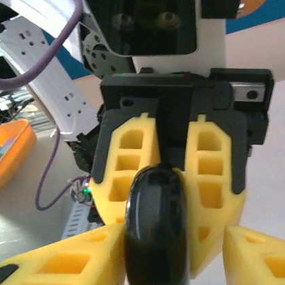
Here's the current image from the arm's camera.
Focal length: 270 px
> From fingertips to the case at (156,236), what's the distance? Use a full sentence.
The distance separating the case at (156,236) from the fingertips is 0.019m.
